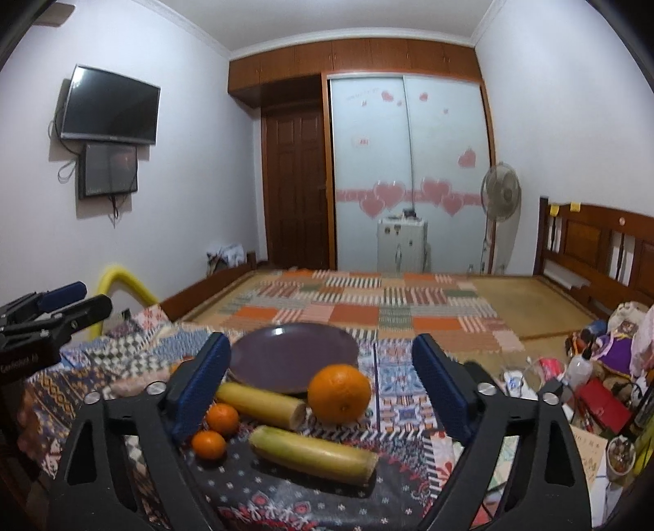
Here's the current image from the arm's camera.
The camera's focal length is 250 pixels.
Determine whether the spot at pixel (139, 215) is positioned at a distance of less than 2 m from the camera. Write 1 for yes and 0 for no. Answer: 1
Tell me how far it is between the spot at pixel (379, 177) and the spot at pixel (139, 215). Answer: 1.88 m.
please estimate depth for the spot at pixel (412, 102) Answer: 1.77 m.
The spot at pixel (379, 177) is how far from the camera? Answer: 2.05 m.
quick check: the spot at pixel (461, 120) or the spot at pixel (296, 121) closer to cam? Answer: The spot at pixel (461, 120).
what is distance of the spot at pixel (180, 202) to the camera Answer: 1.66 m.
